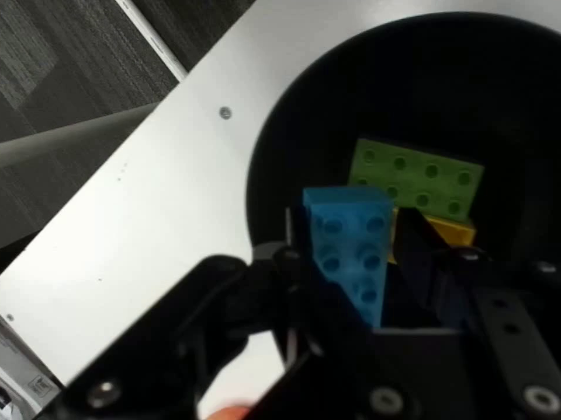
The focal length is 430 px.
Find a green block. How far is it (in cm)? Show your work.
Pixel: (418, 177)
Edge pixels: (351, 165), (474, 196)
Size in pixels = sqrt((474 - 351)^2 + (196 - 165)^2) = 127 px
True size: about 6.4 cm
Distance = focal length * true size / size in pixels = 430 * 6.4 / 127 = 21.7 cm
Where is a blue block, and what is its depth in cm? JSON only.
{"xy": [351, 233], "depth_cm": 16.3}
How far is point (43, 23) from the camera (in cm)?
122.7
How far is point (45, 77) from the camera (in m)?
1.290
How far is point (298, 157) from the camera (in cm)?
22.3
